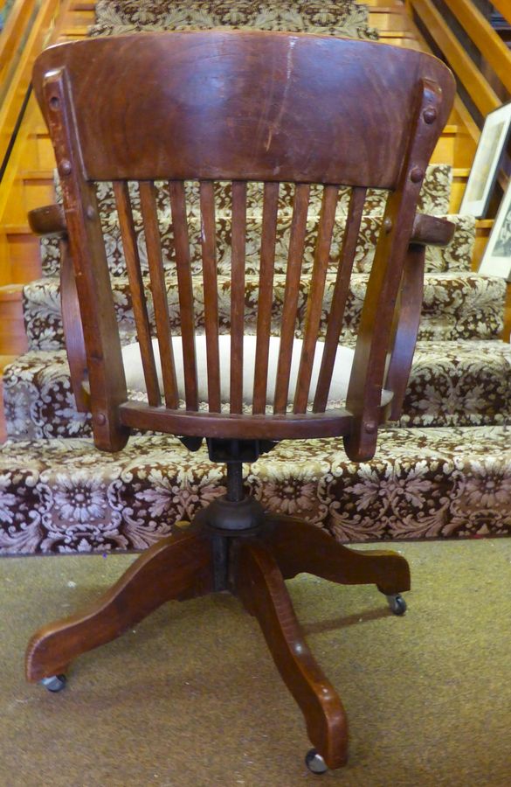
Q1. Tell me how far it is between the white seat cushion at x=248, y=368 and the wooden chair leg at x=291, y=649. [metres]
A1. 0.4

Q2. What is the true 3D distance from the wooden slat back at x=238, y=294 to the four-pronged wooden base at x=252, y=588 in metres?
A2. 0.5

Q3. Confirm or deny: the wooden chair leg at x=291, y=649 is wider than 0.1 m.
A3. No

